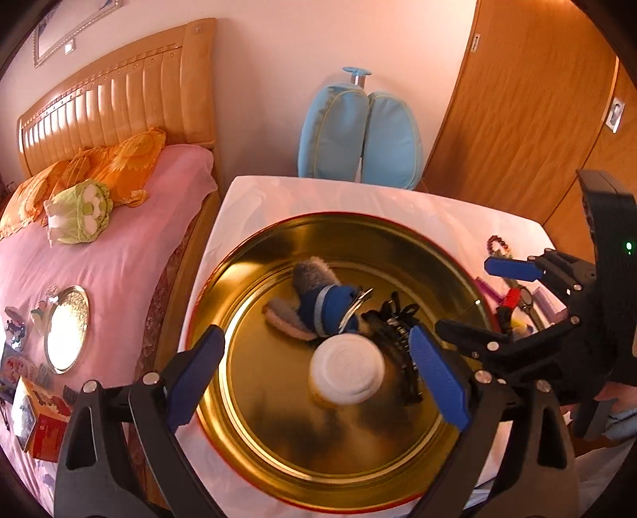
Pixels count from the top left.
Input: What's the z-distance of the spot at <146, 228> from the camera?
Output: The spot at <146, 228> sits about 59.3 cm away.
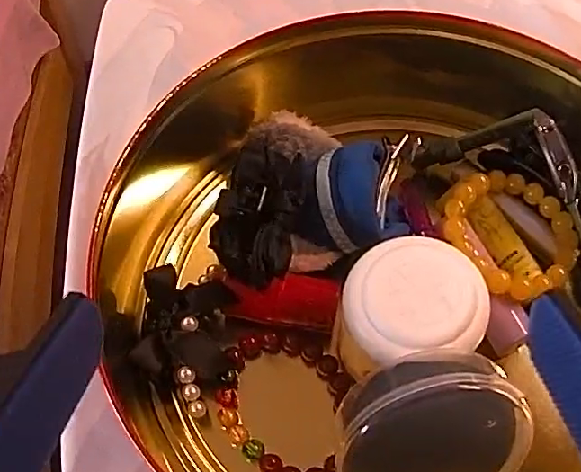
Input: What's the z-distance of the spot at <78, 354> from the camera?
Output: The spot at <78, 354> sits about 10.6 cm away.
